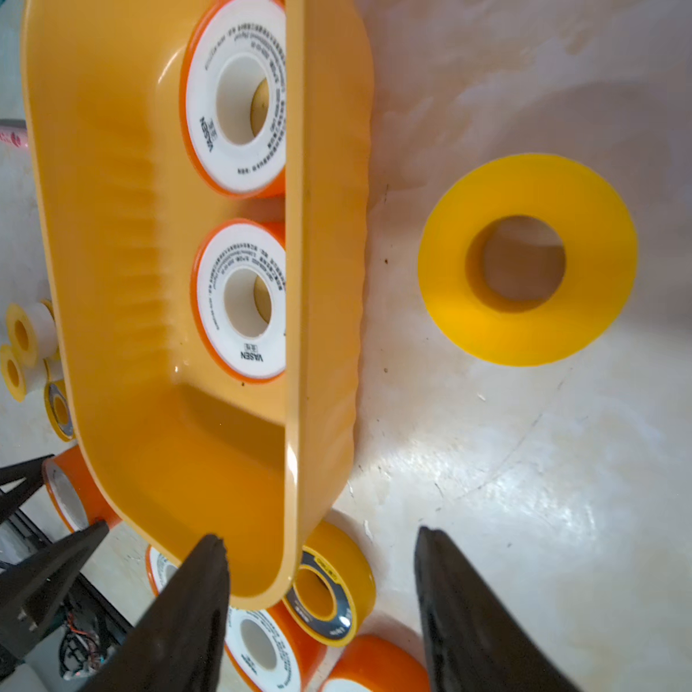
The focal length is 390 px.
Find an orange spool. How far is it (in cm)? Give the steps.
Position in the image: (79, 500)
Edge pixels: (55, 456), (93, 523)
Size in the image = √((93 − 55)² + (523 − 456)²) = 77 px
Actual size ≈ 5.5 cm
Distance = focal length × actual size ÷ size in the image = 390 × 5.5 ÷ 77 = 27.9 cm
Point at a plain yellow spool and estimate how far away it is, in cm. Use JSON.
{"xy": [540, 185], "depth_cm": 10.8}
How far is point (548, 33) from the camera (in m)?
0.12
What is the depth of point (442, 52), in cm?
13.8
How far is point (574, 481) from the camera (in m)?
0.14
